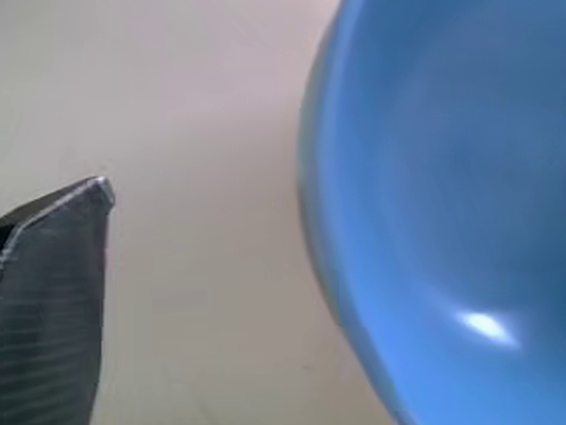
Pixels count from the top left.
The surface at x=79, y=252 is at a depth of 0.093 meters.
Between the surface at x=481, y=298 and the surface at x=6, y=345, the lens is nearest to the surface at x=6, y=345.
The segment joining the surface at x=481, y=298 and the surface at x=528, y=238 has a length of 0.016 meters.
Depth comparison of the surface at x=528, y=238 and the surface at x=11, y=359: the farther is the surface at x=528, y=238.
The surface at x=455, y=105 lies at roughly 0.142 meters from the camera.
